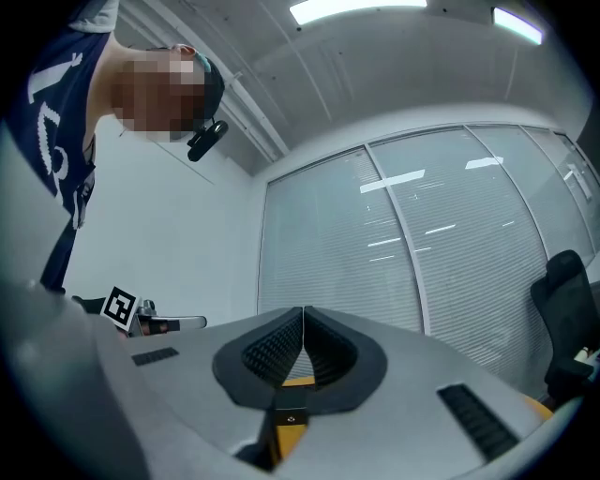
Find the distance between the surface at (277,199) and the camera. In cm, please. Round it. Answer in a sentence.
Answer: The depth of the surface at (277,199) is 134 cm.
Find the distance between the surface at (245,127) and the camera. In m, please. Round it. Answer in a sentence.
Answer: The depth of the surface at (245,127) is 1.19 m.
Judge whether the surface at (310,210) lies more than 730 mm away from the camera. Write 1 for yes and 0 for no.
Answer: 1
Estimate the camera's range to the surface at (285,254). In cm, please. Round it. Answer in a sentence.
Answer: From the viewpoint of this photo, the surface at (285,254) is 107 cm away.
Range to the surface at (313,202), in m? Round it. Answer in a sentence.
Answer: Seen from the camera, the surface at (313,202) lies at a depth of 1.12 m.
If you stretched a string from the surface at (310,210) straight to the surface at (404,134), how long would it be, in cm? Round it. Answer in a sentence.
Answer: The 3D distance between the surface at (310,210) and the surface at (404,134) comes to 109 cm.
